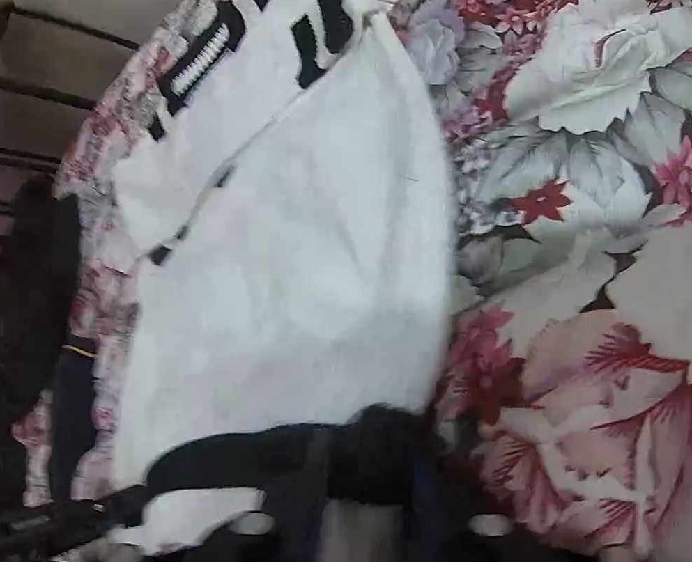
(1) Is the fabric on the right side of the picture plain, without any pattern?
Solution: No, it is covered in a floral pattern.
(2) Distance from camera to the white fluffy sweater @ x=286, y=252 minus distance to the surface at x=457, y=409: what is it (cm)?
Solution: The white fluffy sweater @ x=286, y=252 is 12.7 centimetres farther back.
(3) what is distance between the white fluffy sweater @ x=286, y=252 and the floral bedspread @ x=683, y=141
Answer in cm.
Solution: About 20.5 centimetres, straight-line.
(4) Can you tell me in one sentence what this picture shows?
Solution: A white garment with black markings lies on a flower-patterned cloth, with dark gripper parts in view at the bottom.
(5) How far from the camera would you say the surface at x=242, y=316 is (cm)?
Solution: The surface at x=242, y=316 sits about 26.6 centimetres away.
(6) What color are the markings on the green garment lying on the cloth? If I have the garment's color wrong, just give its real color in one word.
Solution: White
